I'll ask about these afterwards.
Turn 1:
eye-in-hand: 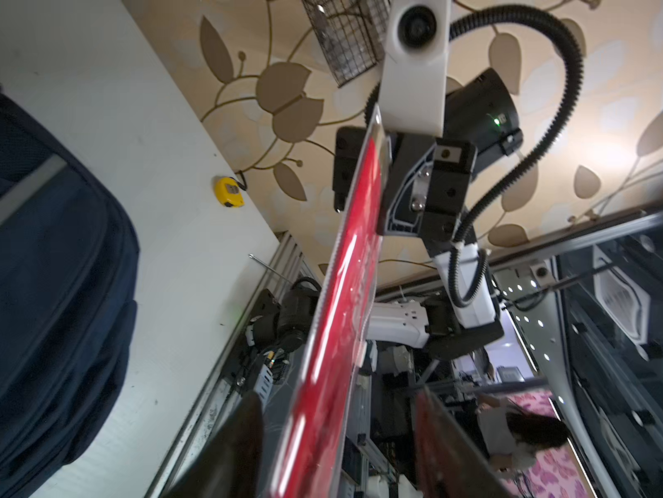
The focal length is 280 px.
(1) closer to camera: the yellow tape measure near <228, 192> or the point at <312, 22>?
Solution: the point at <312, 22>
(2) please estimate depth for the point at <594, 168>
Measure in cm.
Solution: 57.7 centimeters
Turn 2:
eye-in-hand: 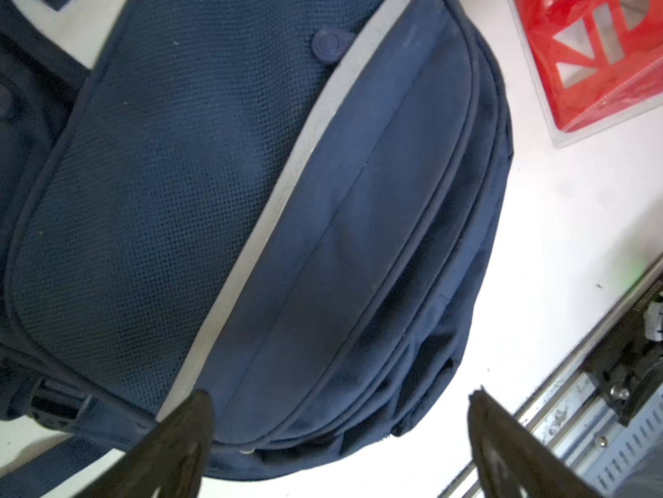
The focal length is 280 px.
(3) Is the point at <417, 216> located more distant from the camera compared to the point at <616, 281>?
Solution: nope
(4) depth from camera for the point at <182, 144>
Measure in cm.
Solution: 13.0 centimeters
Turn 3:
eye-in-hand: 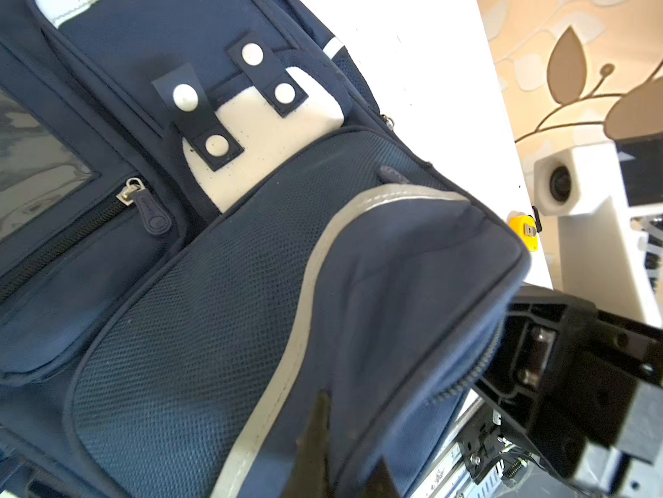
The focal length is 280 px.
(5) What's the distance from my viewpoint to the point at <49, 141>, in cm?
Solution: 17.4 centimeters
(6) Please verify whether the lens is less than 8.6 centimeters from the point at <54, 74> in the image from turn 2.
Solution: nope
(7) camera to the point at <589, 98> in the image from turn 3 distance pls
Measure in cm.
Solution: 45.5 centimeters
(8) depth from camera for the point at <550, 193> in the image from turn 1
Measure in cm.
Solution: 61.8 centimeters
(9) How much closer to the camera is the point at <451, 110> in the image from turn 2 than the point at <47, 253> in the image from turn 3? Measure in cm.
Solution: 5.5 centimeters
